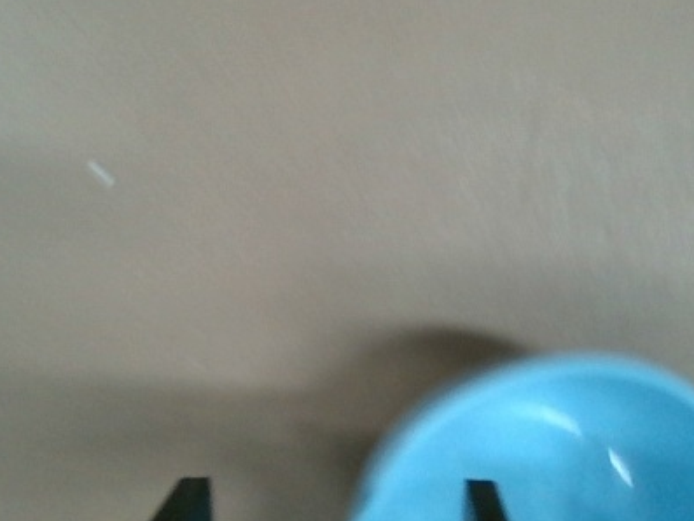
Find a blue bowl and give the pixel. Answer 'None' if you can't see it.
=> (598,467)
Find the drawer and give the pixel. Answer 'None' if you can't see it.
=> None
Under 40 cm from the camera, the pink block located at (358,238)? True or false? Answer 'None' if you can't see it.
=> None
